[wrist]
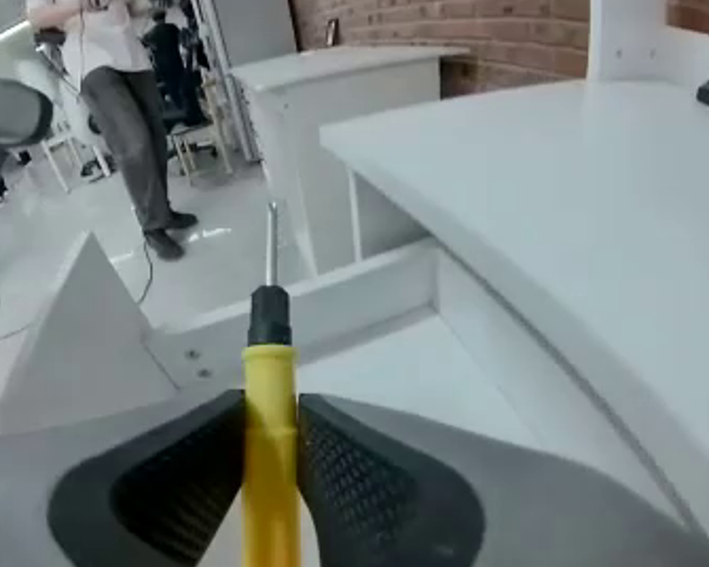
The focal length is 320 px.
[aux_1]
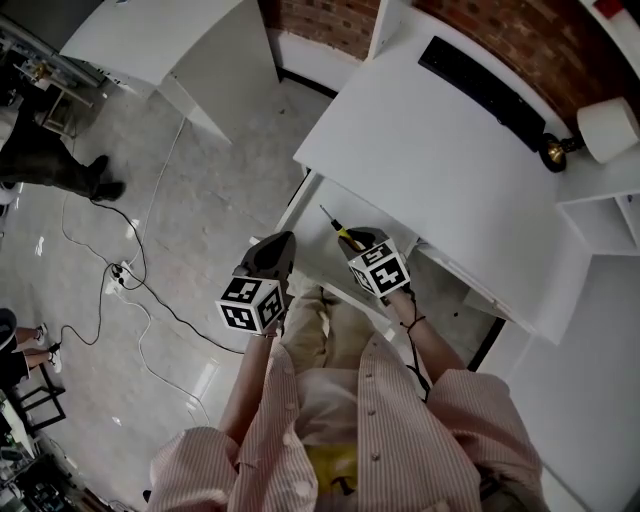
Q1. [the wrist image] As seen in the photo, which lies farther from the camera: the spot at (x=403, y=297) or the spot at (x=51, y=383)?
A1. The spot at (x=403, y=297), by depth.

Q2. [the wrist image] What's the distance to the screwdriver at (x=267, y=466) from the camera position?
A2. It's 4.0 in away.

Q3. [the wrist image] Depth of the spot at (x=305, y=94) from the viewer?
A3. That's 26.8 in.

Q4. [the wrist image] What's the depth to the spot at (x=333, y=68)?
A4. I'd say 26.3 in.

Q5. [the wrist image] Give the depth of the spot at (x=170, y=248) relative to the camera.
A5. Close to 56.9 in.

